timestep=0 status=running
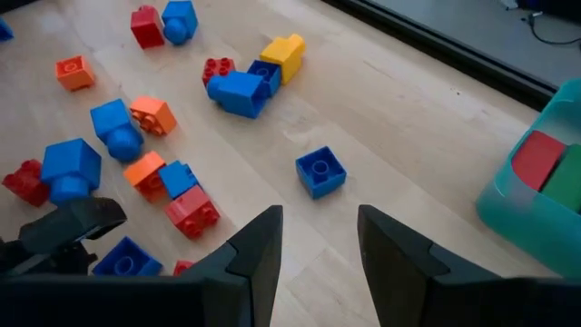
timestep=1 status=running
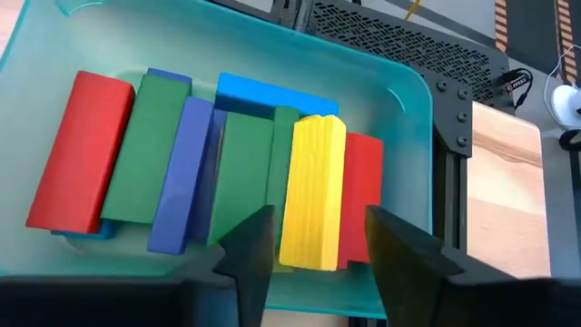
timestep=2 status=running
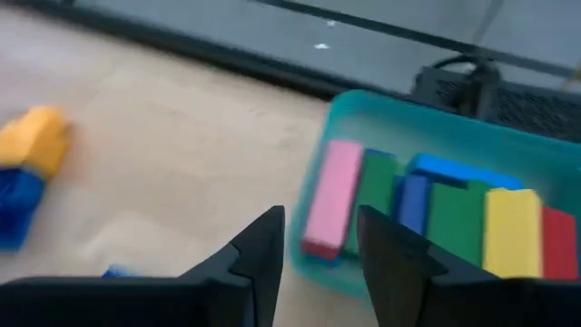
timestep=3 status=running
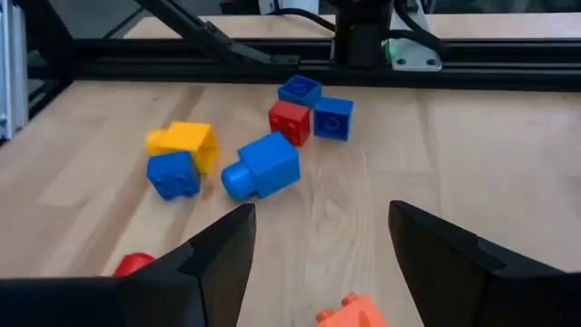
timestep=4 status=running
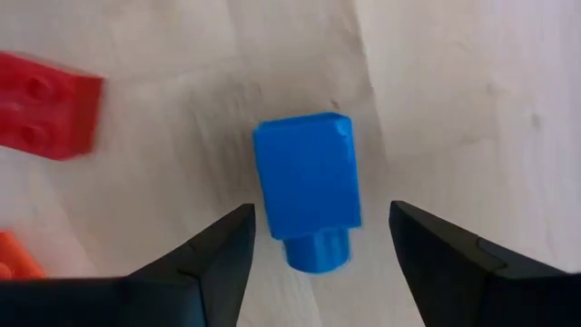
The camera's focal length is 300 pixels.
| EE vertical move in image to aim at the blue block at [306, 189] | Up. |
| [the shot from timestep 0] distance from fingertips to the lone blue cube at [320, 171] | 0.15 m. |
